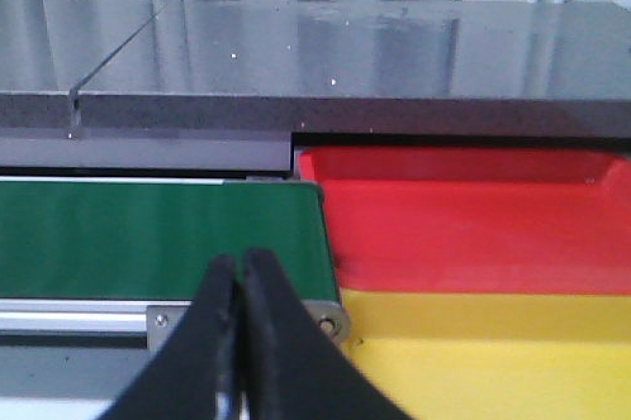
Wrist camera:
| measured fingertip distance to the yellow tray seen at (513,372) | 33.8 cm |
